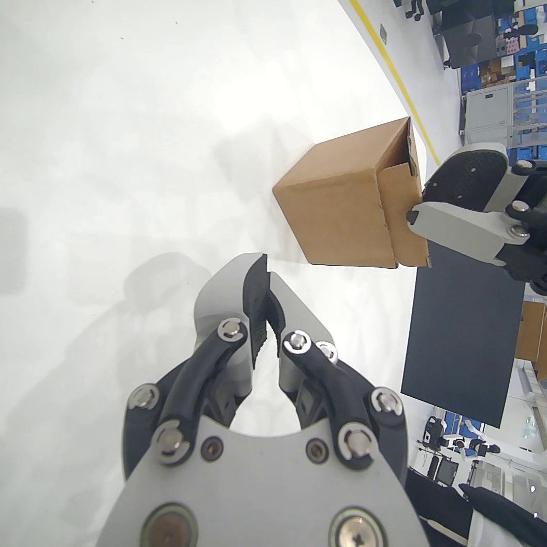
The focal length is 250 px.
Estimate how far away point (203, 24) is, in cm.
13.9
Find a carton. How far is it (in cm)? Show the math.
Position in the image: (340, 207)
Opposite edges: (280, 208), (420, 190)
Apparent span = sqrt((420 - 280)^2 + (208 - 190)^2) = 141 px
True span: about 9.5 cm
Depth = focal length * true span / apparent span = 250 * 9.5 / 141 = 16.8 cm
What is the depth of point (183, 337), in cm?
14.9
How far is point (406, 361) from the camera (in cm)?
100.7
